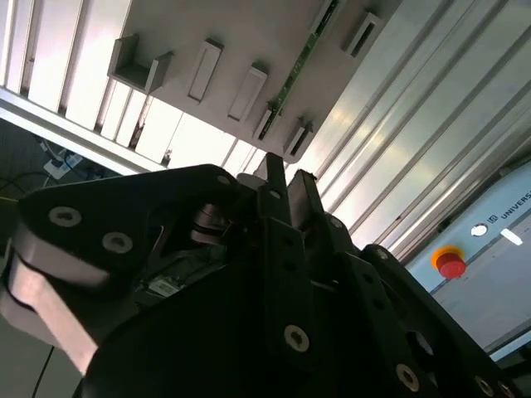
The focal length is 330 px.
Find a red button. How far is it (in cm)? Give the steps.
Location: (450, 265)
Endpoints: (451, 253), (451, 278)
Size in pixels = 278 - 253 = 25 px
Physical size: about 2.9 cm
Distance = focal length * physical size / size in pixels = 330 * 2.9 / 25 = 38.3 cm
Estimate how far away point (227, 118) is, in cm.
32.5
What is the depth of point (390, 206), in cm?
39.3
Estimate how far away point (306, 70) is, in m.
0.31
